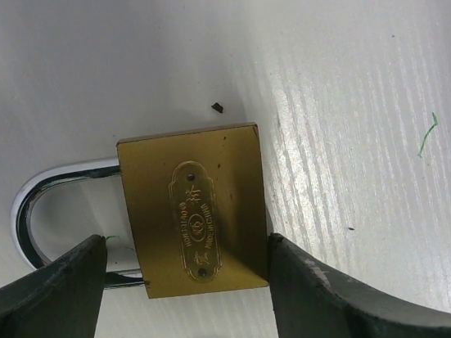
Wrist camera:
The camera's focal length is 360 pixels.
If the arm must grab whichever item is horizontally nearer the right edge of the image, which does it take, the brass padlock seen at (194,209) or the steel shackle seen at (30,209)? Answer: the brass padlock
If the aim is to nudge the steel shackle seen at (30,209) so it ends up further from the brass padlock seen at (194,209), should the gripper contact the steel shackle seen at (30,209) on its left or right side from the camera's perspective? Answer: right
